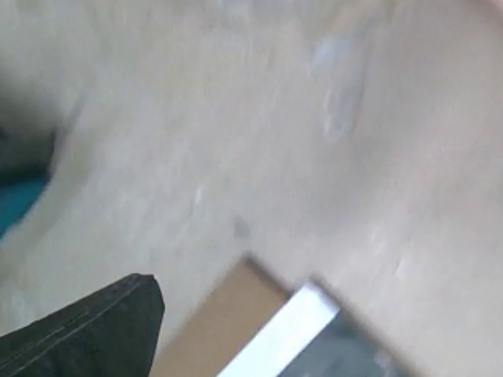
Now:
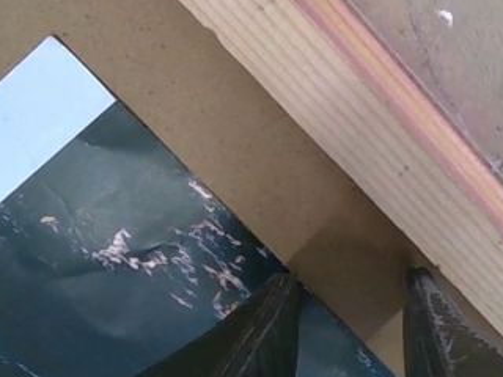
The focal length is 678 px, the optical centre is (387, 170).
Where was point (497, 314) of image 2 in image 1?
out of view
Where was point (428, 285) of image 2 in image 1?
on the gripper
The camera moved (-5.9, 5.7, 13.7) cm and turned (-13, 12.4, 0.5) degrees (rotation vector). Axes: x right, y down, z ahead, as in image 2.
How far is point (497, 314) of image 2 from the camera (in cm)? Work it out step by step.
Match in image 1: out of view, so can't triangulate
Estimated depth ~ 14.1 cm
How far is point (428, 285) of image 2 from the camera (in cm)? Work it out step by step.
Match in image 1: it moves with the camera, so can't triangulate
Estimated depth ~ 13.0 cm
